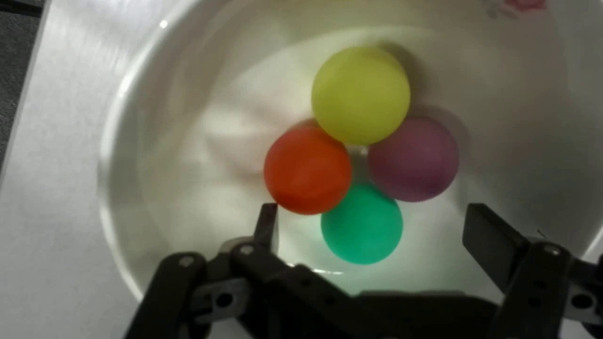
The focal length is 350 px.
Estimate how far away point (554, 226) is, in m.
0.144
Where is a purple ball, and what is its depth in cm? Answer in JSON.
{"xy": [412, 159], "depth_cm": 14.8}
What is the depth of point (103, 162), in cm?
9.2
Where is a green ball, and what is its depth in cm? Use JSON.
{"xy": [361, 225], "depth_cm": 15.8}
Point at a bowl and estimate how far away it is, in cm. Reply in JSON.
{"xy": [533, 89], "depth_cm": 13.4}
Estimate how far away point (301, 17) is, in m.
0.125
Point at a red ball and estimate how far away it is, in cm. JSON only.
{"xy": [307, 168], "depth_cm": 14.1}
